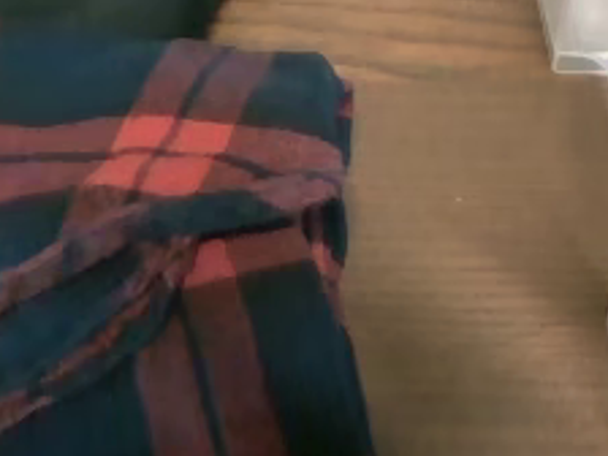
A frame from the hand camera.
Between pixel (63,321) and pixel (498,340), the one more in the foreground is pixel (63,321).
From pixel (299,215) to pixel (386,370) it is 2.2 in.
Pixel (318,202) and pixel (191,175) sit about 1.3 in from each other.
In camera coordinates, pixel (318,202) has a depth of 8.7 in.
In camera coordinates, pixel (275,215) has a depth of 8.6 in.
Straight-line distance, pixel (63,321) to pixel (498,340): 4.7 in.
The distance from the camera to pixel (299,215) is 8.7 in.
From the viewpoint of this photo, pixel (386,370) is 9.7 in away.
